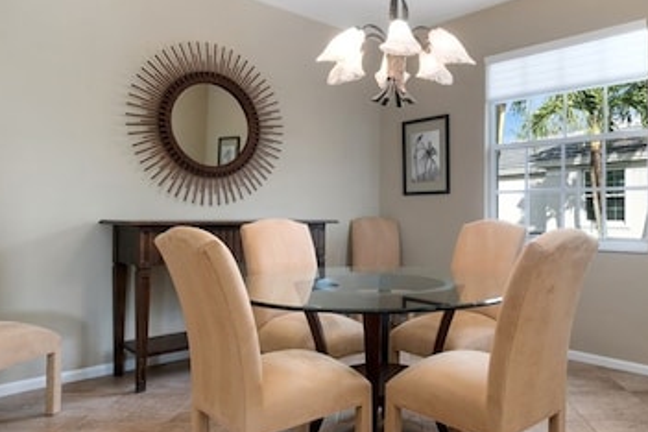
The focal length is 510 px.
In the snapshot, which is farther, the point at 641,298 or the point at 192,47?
the point at 192,47

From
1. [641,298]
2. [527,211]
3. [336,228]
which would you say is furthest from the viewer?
[336,228]

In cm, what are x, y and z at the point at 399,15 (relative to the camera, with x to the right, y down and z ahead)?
(35, -91, 225)

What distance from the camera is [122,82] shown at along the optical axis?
3554 millimetres

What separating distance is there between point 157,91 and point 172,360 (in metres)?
1.88

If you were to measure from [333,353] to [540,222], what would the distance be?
2084 millimetres

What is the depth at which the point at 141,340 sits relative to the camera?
316cm

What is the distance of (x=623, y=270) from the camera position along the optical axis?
10.1 ft

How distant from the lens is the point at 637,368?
3.00 m

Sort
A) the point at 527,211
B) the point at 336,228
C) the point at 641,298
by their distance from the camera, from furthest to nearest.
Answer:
the point at 336,228, the point at 527,211, the point at 641,298

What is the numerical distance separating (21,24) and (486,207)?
3.28 m

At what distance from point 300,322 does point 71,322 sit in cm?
163

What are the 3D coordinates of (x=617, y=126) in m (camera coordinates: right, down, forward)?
(2.02, -0.62, 3.18)

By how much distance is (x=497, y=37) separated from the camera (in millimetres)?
3886

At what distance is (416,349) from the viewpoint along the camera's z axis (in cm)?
242

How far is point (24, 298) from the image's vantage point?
3.26 meters

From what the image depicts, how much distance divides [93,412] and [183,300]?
136 centimetres

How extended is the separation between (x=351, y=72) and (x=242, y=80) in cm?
193

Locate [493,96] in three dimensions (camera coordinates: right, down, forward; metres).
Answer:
(1.39, -0.97, 3.92)

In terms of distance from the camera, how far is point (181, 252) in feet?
5.82

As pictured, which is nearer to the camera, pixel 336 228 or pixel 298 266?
pixel 298 266

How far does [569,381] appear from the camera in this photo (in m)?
2.92

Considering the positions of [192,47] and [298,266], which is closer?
[298,266]
